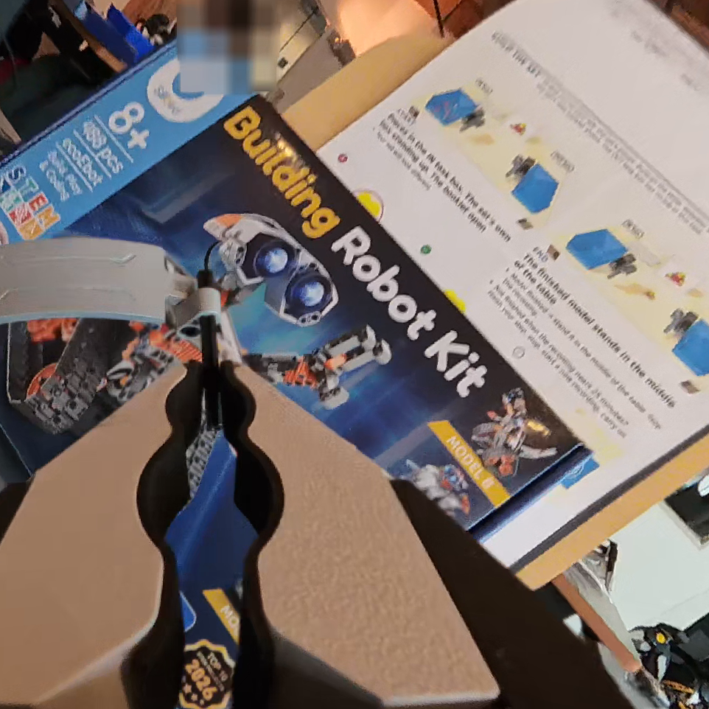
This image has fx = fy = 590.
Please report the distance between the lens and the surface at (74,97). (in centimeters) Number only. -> 242.7
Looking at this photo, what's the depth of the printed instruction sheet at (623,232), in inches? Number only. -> 16.2
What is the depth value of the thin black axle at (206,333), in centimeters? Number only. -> 15.2
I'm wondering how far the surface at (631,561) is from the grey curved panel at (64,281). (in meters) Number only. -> 4.614
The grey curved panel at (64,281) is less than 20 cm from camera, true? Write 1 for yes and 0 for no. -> 1
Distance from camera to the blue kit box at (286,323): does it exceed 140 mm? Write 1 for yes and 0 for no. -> 1
